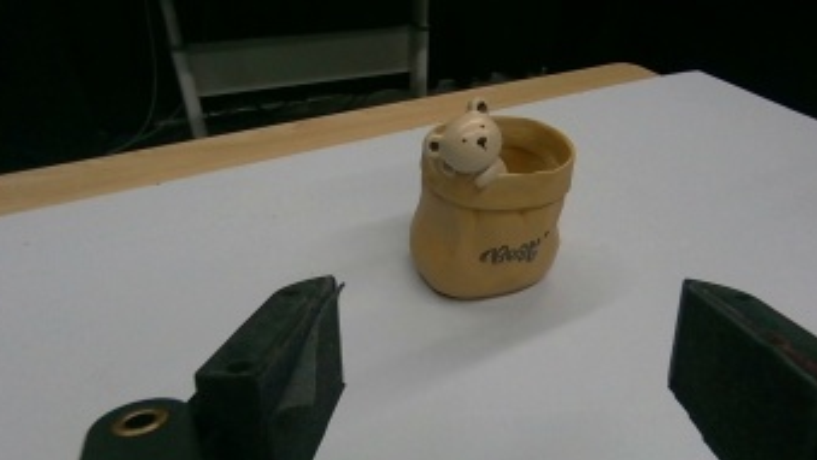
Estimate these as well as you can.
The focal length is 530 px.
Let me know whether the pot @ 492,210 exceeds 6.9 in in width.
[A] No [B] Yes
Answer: A
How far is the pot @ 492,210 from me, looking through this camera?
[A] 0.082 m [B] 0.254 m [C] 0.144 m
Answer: B
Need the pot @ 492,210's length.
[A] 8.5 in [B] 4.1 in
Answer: B
